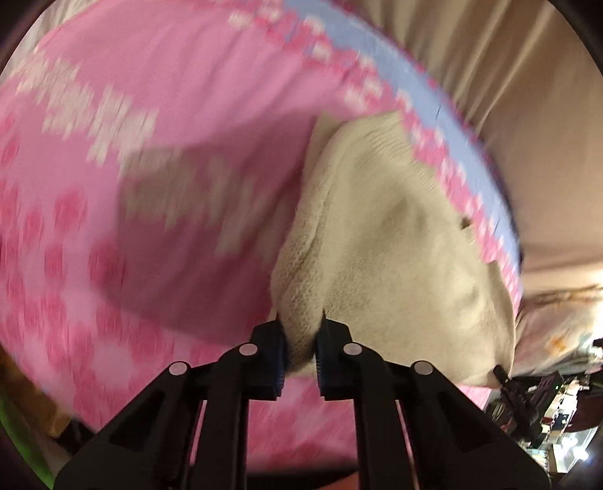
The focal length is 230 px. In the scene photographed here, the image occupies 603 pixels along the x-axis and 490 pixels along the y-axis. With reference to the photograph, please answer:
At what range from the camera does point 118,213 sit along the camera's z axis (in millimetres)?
134

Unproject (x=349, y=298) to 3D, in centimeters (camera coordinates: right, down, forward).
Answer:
(3.9, 4.1, 17.9)

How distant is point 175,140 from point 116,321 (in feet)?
0.490

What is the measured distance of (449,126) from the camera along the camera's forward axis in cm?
37.7

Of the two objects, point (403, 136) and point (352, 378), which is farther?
point (403, 136)

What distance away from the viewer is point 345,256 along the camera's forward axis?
18.0 centimetres

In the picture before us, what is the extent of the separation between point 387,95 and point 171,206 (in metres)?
0.335

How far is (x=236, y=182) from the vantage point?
17.8cm

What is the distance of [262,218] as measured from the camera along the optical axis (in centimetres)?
18.6

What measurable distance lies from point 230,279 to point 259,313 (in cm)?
3.6

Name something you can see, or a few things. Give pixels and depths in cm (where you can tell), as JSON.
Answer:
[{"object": "pink patterned blanket", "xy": [170, 94], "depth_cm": 15.1}, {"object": "cream knit garment", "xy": [396, 245], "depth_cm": 20.2}, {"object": "beige sheet", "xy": [490, 57]}]

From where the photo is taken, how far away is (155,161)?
5.83 inches

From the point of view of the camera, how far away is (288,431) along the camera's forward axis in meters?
0.182

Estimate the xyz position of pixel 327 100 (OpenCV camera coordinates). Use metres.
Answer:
(0.031, -0.168, 0.228)

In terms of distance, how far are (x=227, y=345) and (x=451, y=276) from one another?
0.283 meters

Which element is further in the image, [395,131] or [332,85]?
[395,131]

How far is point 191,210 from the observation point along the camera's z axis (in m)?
0.161

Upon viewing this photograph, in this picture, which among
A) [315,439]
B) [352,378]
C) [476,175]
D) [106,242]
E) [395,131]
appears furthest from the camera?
[476,175]
